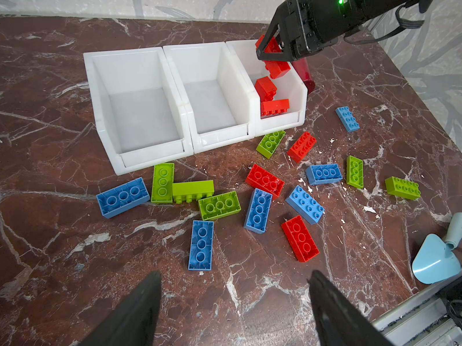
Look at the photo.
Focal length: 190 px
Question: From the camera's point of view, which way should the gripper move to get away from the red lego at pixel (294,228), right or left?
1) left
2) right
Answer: 1

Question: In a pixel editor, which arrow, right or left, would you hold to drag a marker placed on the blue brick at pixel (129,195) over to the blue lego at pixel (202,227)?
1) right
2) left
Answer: 1

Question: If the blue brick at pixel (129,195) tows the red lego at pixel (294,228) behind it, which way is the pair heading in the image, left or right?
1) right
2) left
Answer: 2

